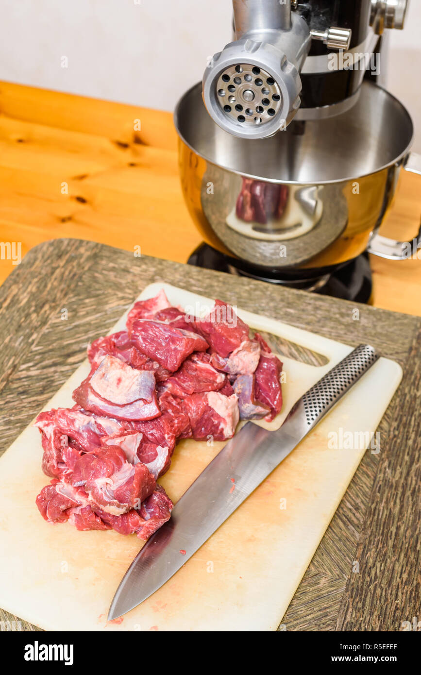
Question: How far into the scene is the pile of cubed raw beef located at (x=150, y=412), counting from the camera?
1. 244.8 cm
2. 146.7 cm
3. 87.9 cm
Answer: 3.

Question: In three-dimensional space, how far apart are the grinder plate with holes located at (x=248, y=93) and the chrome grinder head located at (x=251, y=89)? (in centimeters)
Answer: 0.5 cm.

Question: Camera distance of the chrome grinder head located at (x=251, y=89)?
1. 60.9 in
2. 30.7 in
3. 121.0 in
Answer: 2.

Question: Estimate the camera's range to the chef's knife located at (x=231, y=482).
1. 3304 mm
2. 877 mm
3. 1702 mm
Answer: 2.

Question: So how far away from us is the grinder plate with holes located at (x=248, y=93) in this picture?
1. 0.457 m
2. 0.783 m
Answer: 2.

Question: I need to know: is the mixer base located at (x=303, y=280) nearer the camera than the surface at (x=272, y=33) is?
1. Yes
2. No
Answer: 2.

